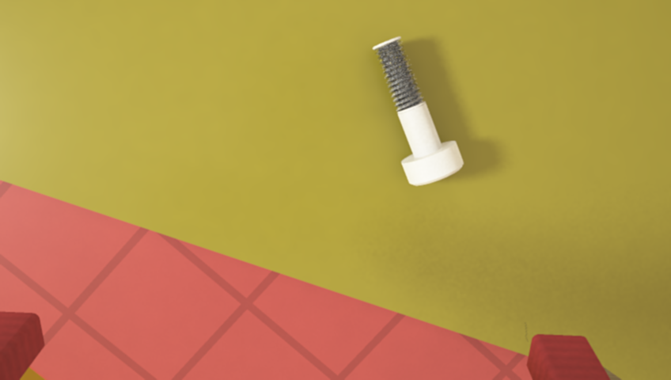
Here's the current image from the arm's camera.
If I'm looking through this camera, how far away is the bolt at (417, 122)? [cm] 19.2 centimeters
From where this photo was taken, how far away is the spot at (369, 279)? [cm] 21.4 centimeters
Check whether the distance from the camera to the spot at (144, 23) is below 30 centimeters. yes
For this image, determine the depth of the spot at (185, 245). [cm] 21.0 centimeters
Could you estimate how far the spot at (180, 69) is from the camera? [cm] 20.0 centimeters
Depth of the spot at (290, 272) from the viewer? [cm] 21.2 centimeters
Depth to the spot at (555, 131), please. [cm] 20.9 centimeters
